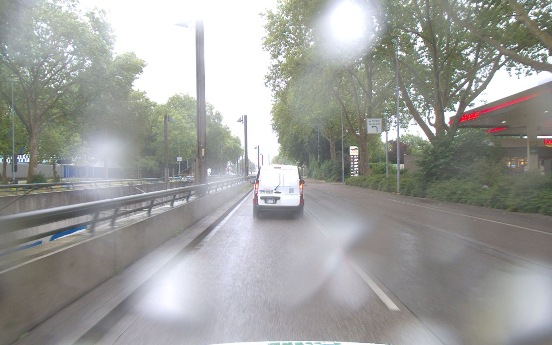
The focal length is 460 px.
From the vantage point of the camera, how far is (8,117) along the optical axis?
184ft

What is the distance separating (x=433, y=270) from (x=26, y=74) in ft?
172

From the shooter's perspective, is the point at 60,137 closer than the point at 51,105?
No

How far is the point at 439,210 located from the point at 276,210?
259 inches

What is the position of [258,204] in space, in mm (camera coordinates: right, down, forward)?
(-704, 1077, 15010)

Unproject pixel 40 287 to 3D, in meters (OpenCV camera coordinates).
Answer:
(-2.17, 1.02, 4.20)

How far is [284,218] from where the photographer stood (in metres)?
15.3

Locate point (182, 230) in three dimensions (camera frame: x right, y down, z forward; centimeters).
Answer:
(-225, 133, 1064)

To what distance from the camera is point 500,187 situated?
57.7 ft

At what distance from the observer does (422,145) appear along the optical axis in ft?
88.3

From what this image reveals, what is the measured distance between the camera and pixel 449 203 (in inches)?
783

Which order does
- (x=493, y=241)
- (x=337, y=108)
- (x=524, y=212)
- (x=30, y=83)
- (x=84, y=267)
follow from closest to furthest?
1. (x=84, y=267)
2. (x=493, y=241)
3. (x=524, y=212)
4. (x=30, y=83)
5. (x=337, y=108)

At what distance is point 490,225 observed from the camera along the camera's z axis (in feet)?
40.5

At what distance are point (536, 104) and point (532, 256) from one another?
22441 mm

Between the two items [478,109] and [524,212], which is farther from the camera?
[478,109]

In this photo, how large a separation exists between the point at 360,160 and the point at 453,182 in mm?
27637

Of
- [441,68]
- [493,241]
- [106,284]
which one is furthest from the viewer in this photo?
[441,68]

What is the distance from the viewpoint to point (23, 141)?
214ft

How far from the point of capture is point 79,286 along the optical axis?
16.5 feet

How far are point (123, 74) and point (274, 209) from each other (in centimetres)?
3584

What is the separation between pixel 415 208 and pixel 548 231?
7.73 meters

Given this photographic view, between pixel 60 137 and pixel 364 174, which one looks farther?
pixel 60 137

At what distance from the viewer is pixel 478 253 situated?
9366 millimetres
